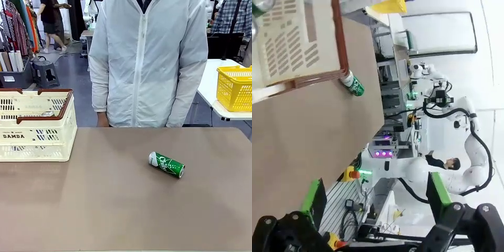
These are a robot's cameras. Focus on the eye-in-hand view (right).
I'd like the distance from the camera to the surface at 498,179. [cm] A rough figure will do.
351 cm
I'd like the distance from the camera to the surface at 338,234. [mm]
847 mm
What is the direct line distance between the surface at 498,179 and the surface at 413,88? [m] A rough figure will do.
2.73 m
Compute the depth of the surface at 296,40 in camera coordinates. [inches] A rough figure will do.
12 in
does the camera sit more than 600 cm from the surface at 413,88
no
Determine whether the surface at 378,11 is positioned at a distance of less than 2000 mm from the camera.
yes
